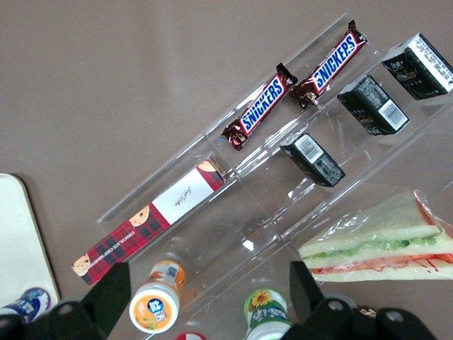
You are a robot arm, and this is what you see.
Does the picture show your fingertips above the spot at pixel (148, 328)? yes
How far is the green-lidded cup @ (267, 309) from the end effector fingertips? 16.9 cm
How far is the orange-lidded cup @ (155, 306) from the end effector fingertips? 19.6 cm
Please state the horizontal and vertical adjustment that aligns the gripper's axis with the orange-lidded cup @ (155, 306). left 7.5 cm; down 11.9 cm
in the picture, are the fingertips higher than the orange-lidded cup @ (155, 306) yes
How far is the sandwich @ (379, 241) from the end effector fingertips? 17.3 cm
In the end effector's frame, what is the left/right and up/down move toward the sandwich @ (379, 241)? right 14.6 cm; down 2.3 cm
